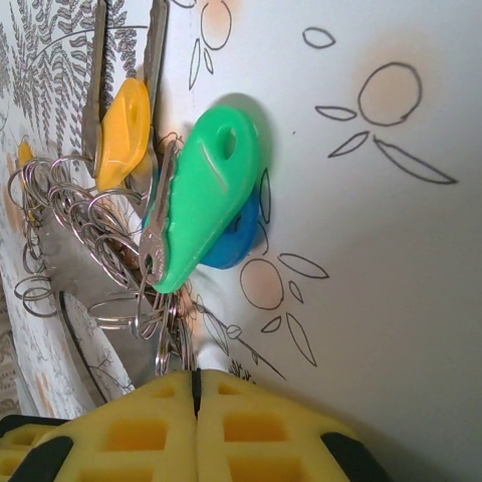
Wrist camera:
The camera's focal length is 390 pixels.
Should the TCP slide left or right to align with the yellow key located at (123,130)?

left

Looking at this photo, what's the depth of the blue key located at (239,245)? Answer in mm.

80 mm

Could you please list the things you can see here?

I can see keys with green, blue and yellow heads, metal rings, a yellow and black gripper, and a surface with plant drawings.

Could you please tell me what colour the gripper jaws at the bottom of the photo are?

Yellow with black parts

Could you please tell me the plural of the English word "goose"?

Geese

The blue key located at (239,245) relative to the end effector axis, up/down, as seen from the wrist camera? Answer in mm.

up: 37 mm

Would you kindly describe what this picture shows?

A robot's or hand-held gripper is close to a bunch of keys with colourful heads and metal rings, lying on a pale surface decorated with line-drawn plants.

